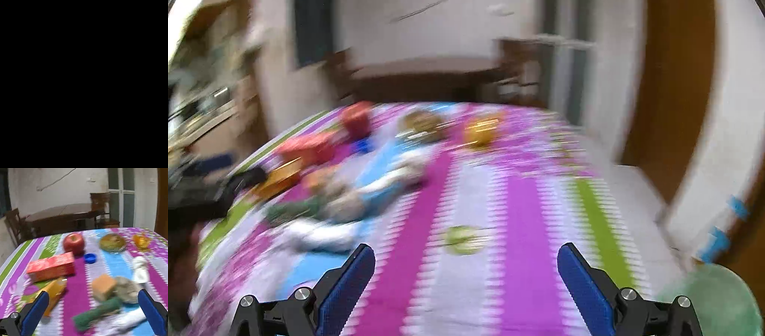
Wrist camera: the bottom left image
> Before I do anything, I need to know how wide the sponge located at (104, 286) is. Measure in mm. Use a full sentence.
The estimated width of the sponge located at (104, 286) is 48 millimeters.
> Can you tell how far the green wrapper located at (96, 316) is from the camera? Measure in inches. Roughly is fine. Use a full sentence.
In this image, the depth of the green wrapper located at (96, 316) is roughly 7 inches.
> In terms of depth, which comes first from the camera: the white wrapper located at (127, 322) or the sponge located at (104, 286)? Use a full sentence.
In the depth comparison of the white wrapper located at (127, 322) and the sponge located at (104, 286), the closer one is the white wrapper.
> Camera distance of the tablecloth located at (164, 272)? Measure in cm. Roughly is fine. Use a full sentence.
The depth of the tablecloth located at (164, 272) is 28 centimeters.
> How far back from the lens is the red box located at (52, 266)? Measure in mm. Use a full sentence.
The range from the camera to the red box located at (52, 266) is 269 millimeters.
